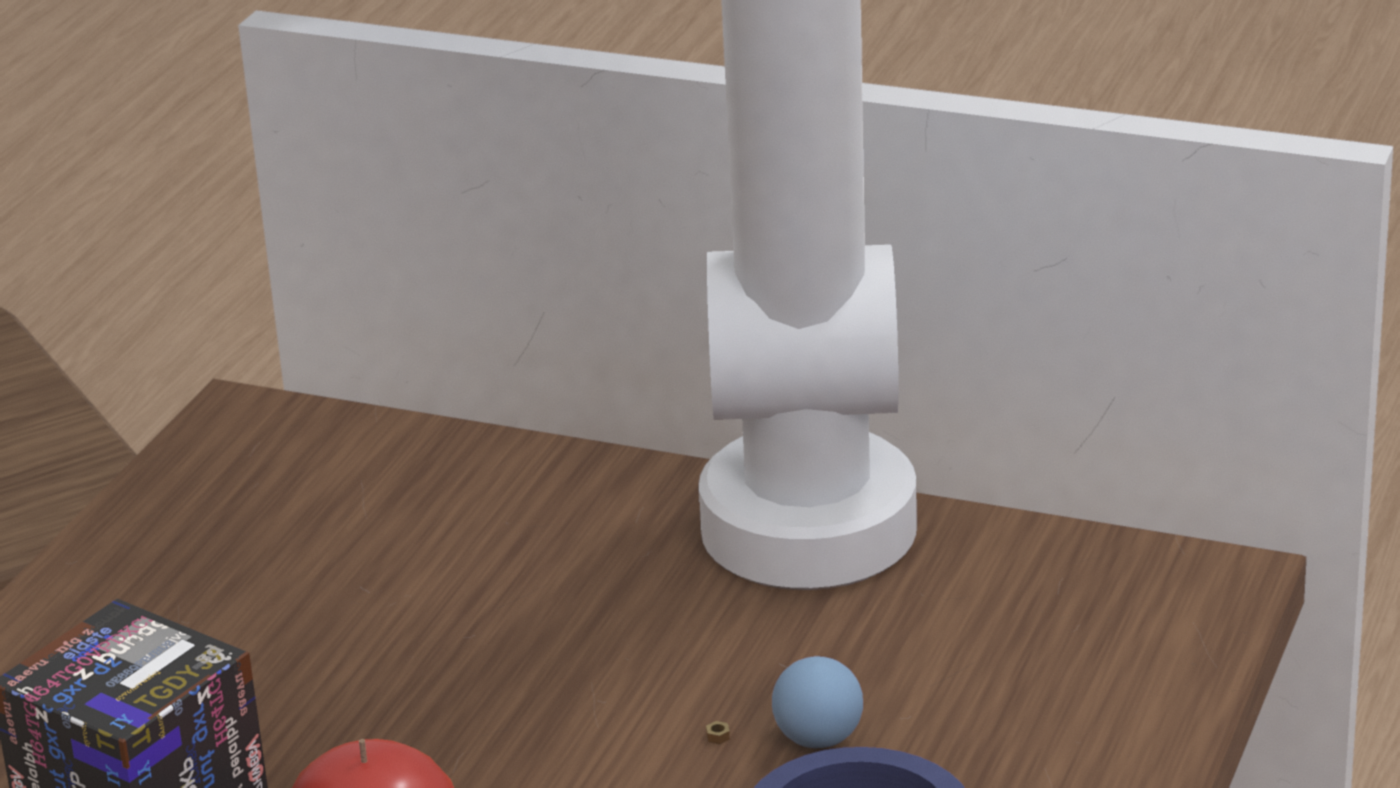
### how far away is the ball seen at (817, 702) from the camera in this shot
approx. 1.43m

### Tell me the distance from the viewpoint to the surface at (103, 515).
approx. 1.65m

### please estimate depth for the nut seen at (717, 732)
approx. 1.47m

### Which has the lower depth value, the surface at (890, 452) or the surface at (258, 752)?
the surface at (258, 752)

